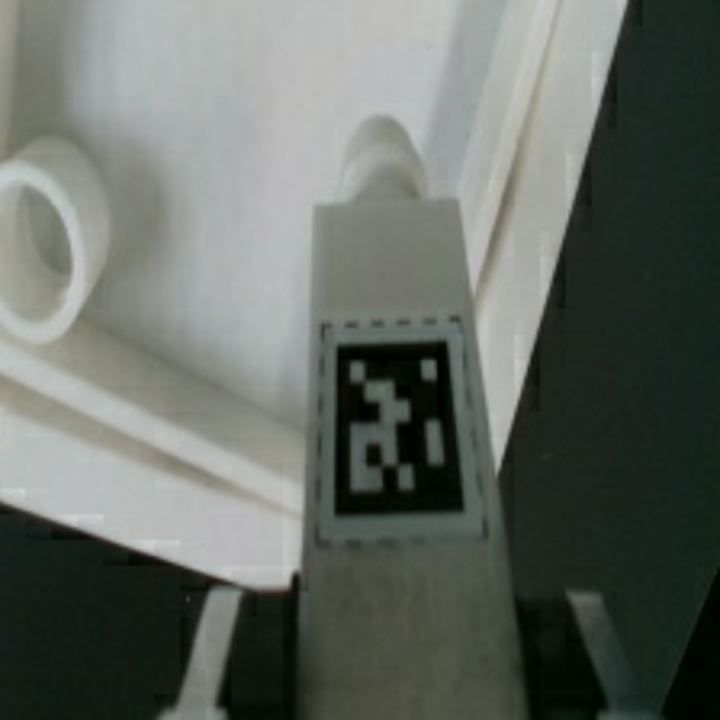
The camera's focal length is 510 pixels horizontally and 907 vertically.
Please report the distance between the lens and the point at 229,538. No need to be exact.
19 centimeters
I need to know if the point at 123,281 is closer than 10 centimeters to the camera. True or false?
False
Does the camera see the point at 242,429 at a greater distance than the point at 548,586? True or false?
False
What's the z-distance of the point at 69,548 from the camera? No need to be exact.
21 centimeters
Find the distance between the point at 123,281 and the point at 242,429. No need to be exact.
5 centimeters
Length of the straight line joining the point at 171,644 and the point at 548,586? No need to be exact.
18 centimeters
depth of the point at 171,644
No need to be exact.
23 centimeters
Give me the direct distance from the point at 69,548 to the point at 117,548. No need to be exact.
2 centimeters
